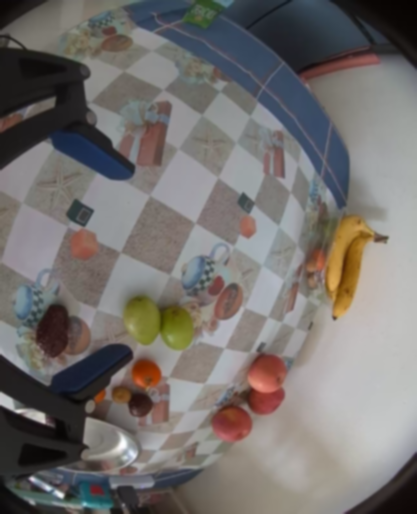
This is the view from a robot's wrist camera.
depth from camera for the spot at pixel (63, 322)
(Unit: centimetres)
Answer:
15.3
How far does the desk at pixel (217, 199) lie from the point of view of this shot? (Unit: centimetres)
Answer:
22.5
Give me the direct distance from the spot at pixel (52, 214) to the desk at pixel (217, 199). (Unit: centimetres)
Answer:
18.2
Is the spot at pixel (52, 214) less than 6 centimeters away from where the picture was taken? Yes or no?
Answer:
no
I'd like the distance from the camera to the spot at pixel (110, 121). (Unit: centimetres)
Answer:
15.7
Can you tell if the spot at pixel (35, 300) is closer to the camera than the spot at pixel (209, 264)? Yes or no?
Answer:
yes
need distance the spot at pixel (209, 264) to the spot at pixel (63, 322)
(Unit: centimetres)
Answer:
17.4
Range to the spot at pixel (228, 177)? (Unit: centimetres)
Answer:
22.7
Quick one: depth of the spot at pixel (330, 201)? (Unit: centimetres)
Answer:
34.8
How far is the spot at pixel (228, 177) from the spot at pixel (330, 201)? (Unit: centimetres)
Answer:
29.3
